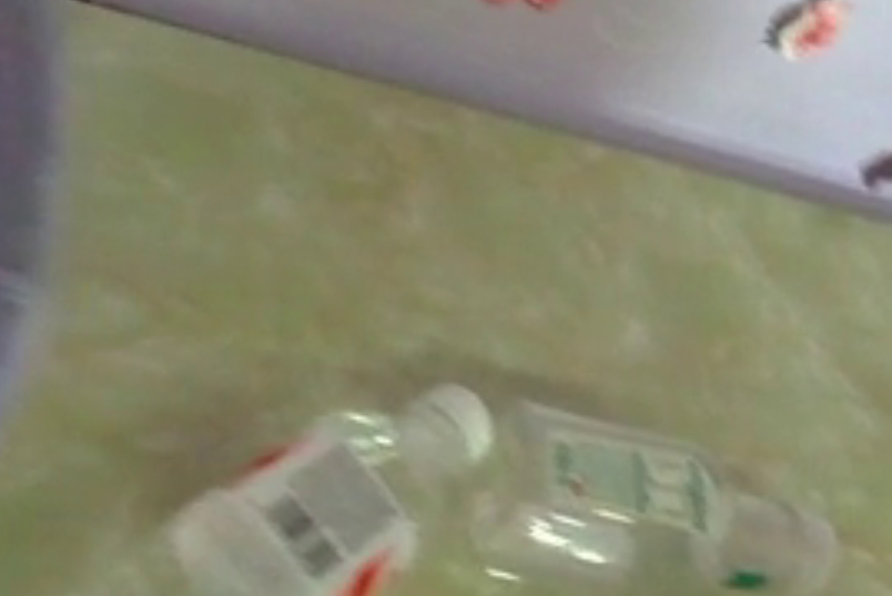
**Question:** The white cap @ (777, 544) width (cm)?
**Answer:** 3.8 cm.

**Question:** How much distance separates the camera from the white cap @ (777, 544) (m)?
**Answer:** 0.544 m.

